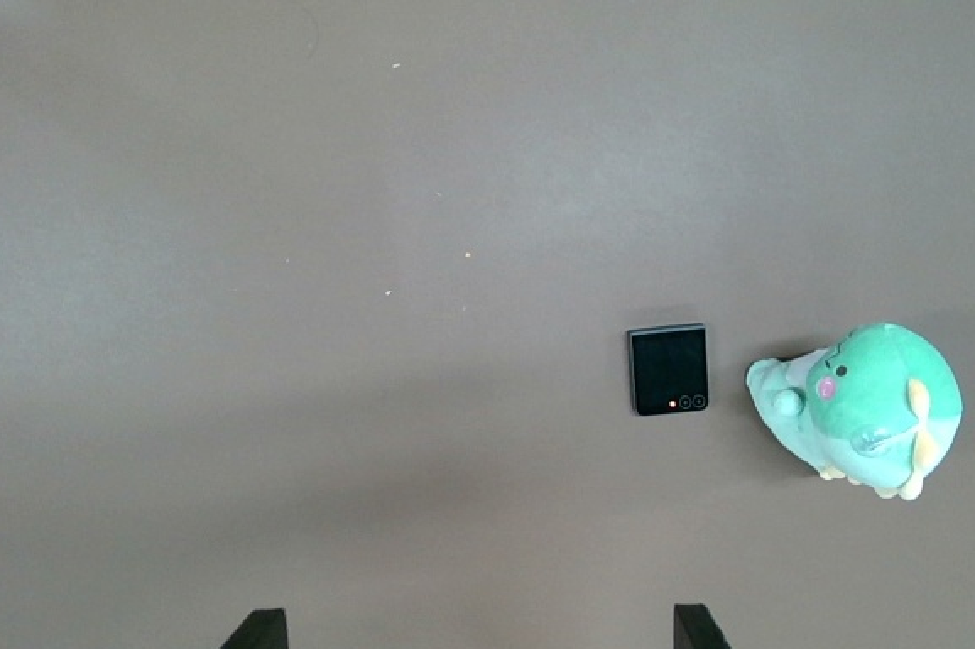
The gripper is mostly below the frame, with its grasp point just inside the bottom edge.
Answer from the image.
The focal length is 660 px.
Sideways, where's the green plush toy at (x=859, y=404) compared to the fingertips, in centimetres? 25.6 centimetres to the right
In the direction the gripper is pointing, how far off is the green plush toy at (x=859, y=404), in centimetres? 30.8 centimetres
